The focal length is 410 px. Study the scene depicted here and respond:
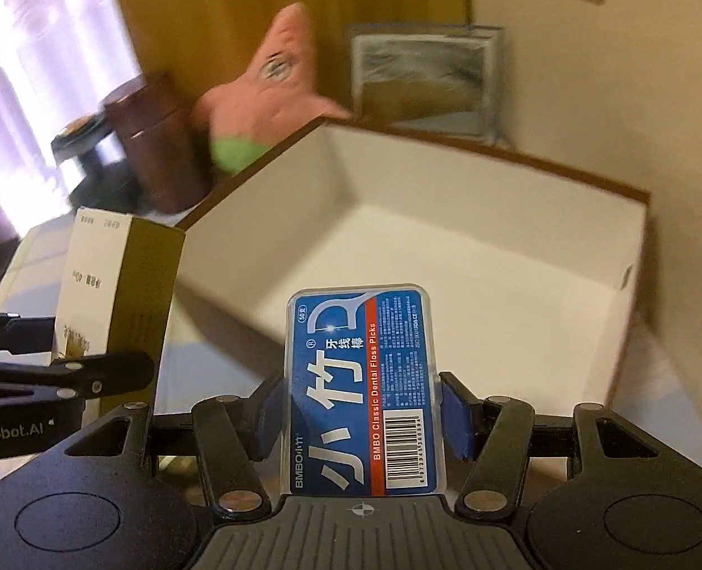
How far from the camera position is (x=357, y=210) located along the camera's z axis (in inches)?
19.22

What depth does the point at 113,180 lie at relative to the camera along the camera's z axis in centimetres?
54.0

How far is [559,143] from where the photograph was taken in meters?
0.417

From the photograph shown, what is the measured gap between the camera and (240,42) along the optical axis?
19.79 inches

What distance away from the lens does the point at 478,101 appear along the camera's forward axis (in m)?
0.487

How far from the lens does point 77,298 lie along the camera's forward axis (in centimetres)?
17.5

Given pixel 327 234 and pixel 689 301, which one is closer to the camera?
pixel 689 301

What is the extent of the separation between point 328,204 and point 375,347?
1.224 feet

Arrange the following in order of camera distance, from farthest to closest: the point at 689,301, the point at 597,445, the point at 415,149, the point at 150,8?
the point at 150,8 > the point at 415,149 > the point at 689,301 > the point at 597,445

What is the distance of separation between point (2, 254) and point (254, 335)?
76.98 inches

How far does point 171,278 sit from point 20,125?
1.649m

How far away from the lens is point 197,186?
1.827ft

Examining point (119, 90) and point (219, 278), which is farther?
point (119, 90)

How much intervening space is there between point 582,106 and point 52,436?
1.544 ft

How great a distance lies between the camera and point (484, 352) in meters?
0.334

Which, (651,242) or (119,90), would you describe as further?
(119,90)

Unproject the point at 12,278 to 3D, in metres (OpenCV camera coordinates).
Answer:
(-0.568, -0.009, 0.534)

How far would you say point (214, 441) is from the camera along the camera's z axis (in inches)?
2.98

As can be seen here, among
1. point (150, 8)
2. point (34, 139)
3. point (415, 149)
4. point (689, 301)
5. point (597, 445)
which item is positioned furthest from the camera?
point (34, 139)

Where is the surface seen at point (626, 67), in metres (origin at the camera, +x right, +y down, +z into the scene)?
(0.232, -0.185, 0.263)

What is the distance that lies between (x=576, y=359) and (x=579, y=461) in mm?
287

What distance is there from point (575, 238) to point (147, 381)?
0.349 meters

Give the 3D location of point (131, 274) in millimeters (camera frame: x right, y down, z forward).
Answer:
(-98, -5, 169)
